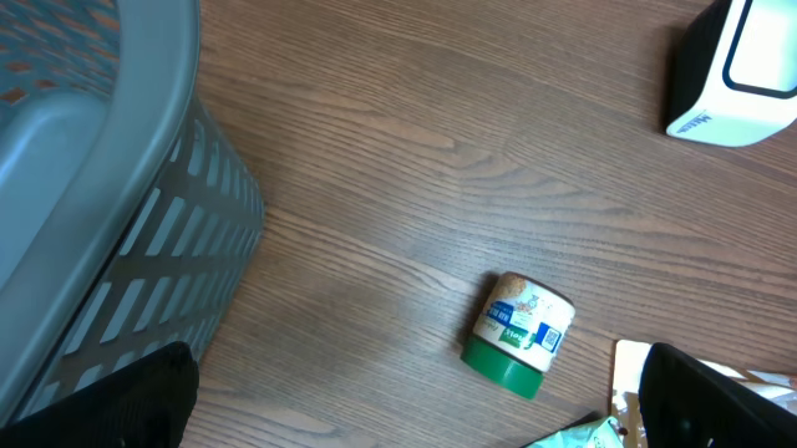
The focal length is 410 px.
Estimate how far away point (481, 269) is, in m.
0.38
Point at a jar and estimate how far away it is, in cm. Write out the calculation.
Location: (513, 344)
Endpoints: (494, 381), (542, 285)
Apparent size = sqrt((542 - 494)^2 + (381 - 285)^2) = 107 px
Real size ≈ 8.2 cm
Depth = focal length * real size / apparent size = 410 * 8.2 / 107 = 31.4 cm
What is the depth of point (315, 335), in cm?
36.3
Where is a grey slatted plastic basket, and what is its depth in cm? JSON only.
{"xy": [120, 192], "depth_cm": 9.7}
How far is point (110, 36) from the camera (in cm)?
27.5
